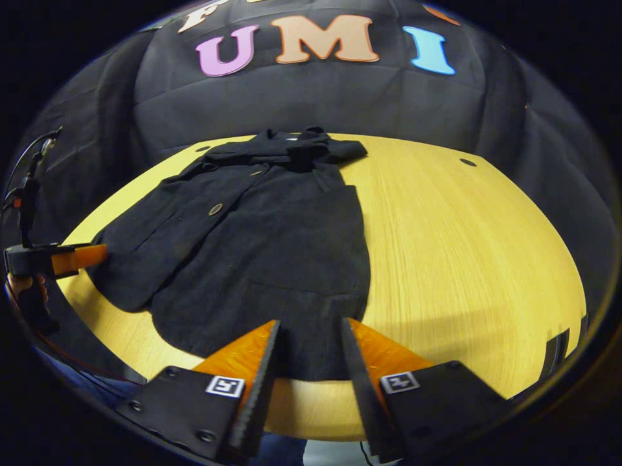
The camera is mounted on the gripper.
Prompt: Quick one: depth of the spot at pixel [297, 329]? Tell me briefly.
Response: Looks like 12.9cm.

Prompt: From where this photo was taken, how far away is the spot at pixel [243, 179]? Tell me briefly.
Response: About 30.7cm.

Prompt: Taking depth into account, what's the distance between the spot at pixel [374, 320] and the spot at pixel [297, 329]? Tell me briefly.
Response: I'd say 5.5cm.

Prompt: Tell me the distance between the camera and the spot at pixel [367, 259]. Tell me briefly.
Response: 17.5cm, roughly.

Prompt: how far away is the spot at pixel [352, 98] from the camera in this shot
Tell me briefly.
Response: Roughly 56.9cm from the viewpoint.

